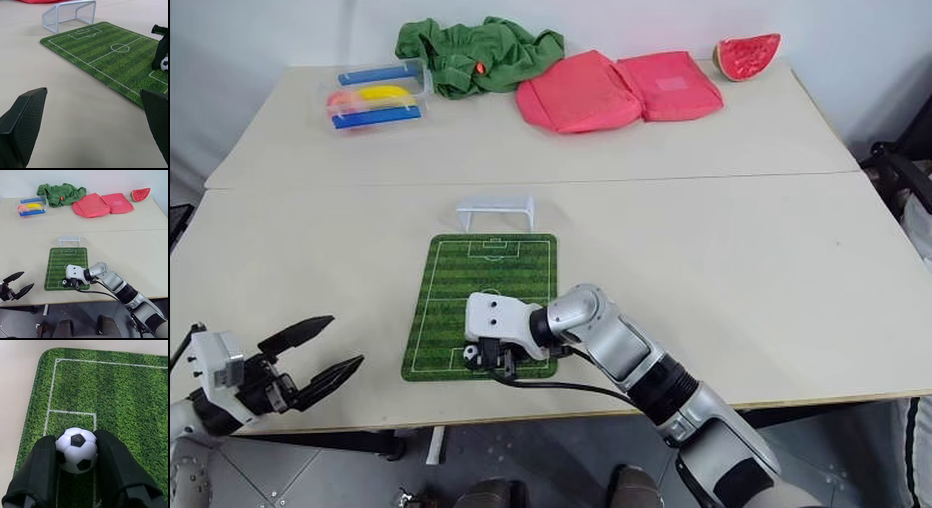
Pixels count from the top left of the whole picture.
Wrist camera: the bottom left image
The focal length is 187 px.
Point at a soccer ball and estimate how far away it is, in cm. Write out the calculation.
Location: (77, 449)
Edges: (75, 427), (78, 473)
Apparent span = sqrt((78 - 75)**2 + (473 - 427)**2) = 46 px
Real span ~ 2.1 cm
Depth = focal length * real span / apparent span = 187 * 2.1 / 46 = 8.5 cm
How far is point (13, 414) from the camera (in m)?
0.11
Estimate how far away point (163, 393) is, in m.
0.12
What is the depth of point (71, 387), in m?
0.12
